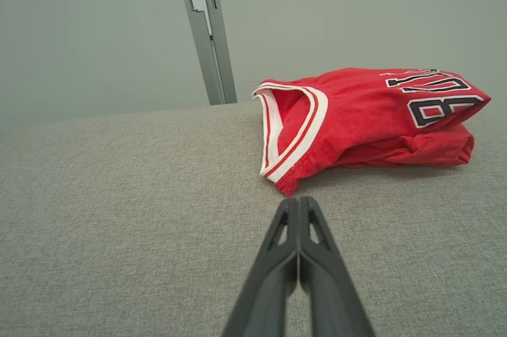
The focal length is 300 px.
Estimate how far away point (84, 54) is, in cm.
64.4
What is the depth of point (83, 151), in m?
0.35
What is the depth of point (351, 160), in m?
0.28
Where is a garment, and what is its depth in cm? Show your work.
Position in the image: (353, 117)
Edges: (263, 139), (482, 107)
Size in pixels = √((482 − 263)² + (139 − 107)²) = 221 px
Real size ≈ 19.8 cm
Depth = focal length × real size / size in pixels = 300 × 19.8 / 221 = 26.9 cm
